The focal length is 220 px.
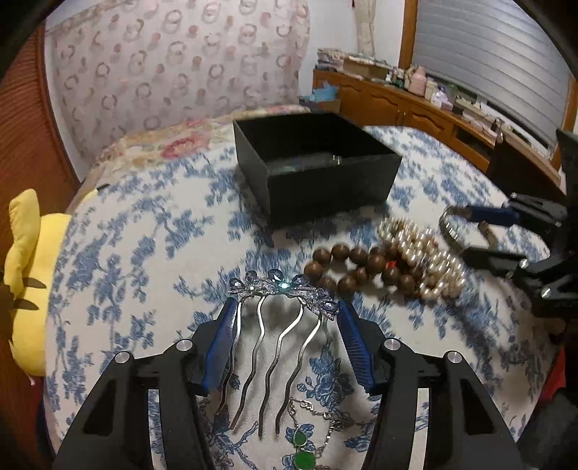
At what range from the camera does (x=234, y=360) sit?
115 mm

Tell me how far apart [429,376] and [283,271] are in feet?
0.389

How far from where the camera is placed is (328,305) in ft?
0.399

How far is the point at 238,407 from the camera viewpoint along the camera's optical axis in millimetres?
95

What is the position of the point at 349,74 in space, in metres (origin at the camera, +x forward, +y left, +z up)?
(1.474, -0.507, 1.361)

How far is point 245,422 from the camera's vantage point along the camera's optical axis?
0.089 meters

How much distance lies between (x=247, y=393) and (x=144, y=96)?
6.882ft

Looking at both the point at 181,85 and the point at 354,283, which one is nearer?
the point at 354,283

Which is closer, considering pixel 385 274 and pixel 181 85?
pixel 385 274

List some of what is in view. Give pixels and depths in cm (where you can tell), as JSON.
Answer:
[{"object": "green-stone necklace", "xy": [299, 444]}, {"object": "brown wooden bead bracelet", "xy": [361, 267]}, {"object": "wooden cabinet", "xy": [415, 111], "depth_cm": 112.0}, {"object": "yellow plush toy", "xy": [28, 260]}, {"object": "silver hair comb", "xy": [283, 287], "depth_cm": 13.0}]

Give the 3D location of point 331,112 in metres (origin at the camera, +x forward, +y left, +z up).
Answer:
(0.250, -0.053, 0.156)

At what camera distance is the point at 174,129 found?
1085 mm

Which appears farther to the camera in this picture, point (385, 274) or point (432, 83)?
point (432, 83)

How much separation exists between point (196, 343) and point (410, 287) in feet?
0.446

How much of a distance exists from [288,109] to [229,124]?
40.2cm

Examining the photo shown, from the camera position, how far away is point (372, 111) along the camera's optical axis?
4.711 feet

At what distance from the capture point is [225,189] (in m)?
0.223

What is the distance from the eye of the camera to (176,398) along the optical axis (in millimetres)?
45
